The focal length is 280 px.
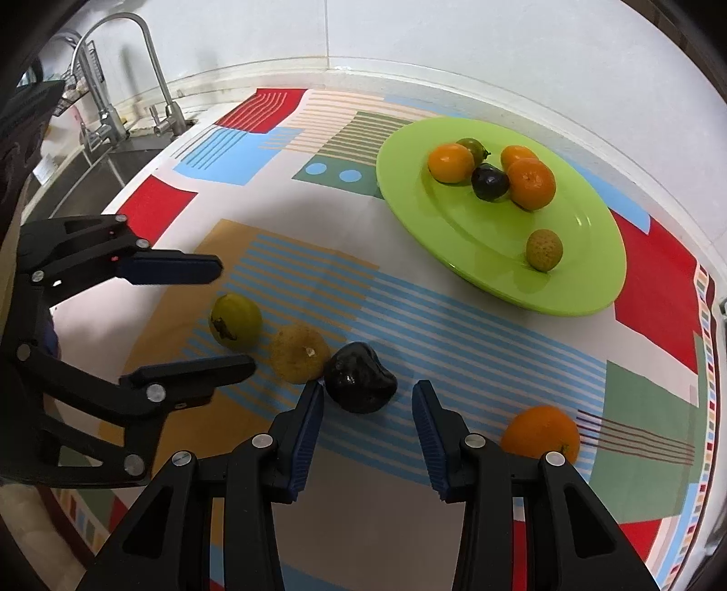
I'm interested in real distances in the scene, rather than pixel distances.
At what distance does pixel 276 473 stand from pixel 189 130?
0.425m

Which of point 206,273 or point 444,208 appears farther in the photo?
point 444,208

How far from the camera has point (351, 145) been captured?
0.219 metres

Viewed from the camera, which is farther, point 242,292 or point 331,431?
point 242,292

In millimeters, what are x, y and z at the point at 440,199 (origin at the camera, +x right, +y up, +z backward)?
(51, 80, -181)

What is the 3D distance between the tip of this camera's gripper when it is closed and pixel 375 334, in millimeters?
29

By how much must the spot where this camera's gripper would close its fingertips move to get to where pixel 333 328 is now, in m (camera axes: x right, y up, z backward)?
(-0.019, 0.029, -0.015)

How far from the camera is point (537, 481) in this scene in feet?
0.198

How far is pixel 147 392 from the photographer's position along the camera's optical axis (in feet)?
0.235

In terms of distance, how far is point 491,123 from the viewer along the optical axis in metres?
0.219

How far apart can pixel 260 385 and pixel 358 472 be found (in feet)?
0.208

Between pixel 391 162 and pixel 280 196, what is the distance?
8.5 cm

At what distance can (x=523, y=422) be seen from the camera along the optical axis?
10.3cm

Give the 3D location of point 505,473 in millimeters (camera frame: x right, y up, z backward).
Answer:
(37, -44, -60)

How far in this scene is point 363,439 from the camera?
0.394 feet

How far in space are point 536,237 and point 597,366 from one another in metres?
0.094

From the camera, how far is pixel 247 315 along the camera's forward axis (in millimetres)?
123

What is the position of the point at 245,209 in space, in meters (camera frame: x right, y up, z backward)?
(-0.091, 0.077, -0.184)

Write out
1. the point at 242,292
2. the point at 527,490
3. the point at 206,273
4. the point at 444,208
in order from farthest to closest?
the point at 444,208 > the point at 242,292 > the point at 206,273 > the point at 527,490

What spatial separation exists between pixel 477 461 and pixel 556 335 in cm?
11.8

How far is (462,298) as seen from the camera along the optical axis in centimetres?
15.3

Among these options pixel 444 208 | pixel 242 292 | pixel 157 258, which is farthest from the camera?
pixel 444 208

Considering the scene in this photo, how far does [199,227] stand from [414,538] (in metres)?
0.239

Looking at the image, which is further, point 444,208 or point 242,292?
point 444,208

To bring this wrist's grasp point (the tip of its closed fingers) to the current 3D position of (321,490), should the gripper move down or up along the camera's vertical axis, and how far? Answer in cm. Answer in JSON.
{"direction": "down", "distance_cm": 4.5}

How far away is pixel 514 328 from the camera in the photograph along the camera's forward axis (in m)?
0.146

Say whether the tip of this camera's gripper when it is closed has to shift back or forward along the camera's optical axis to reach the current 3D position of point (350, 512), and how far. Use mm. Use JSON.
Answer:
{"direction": "back", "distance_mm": 25}
